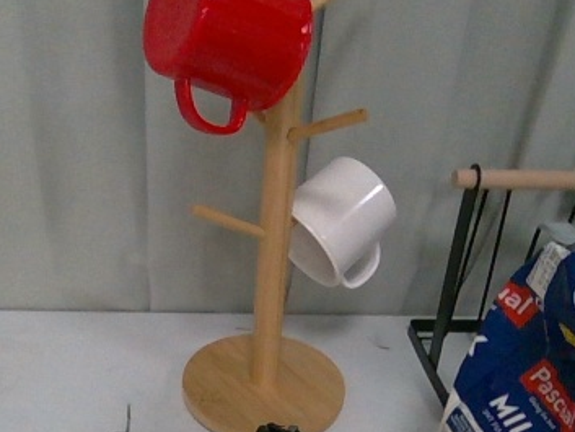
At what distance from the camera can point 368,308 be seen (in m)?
0.62

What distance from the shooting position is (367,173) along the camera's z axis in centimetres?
45.8

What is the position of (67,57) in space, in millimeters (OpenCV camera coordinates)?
(-152, -110, 451)

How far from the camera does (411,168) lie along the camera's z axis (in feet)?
1.73

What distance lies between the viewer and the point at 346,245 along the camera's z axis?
1.453 ft

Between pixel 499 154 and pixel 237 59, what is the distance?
0.28 metres

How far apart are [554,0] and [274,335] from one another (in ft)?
1.00

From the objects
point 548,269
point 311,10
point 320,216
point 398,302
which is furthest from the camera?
point 398,302

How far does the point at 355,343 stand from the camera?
0.58 metres

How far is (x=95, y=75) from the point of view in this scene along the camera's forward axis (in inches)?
18.16

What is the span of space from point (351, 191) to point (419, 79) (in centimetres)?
10.3

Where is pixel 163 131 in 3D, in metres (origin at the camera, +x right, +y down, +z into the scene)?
(-0.090, -0.061, 0.477)

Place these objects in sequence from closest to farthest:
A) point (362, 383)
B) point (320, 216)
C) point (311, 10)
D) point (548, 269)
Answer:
point (548, 269)
point (311, 10)
point (320, 216)
point (362, 383)

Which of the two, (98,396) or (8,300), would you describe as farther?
(8,300)

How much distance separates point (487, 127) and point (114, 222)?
30.1 centimetres

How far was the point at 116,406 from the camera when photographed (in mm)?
467

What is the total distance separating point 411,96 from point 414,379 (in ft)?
0.73

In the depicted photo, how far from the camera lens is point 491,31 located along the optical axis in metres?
0.50

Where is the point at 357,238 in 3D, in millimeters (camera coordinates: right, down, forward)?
(46, 16, 449)

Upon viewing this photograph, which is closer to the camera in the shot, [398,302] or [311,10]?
[311,10]

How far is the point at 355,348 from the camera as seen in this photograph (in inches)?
22.48

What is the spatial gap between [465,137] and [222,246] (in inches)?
8.19

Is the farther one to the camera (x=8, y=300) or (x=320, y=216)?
(x=8, y=300)
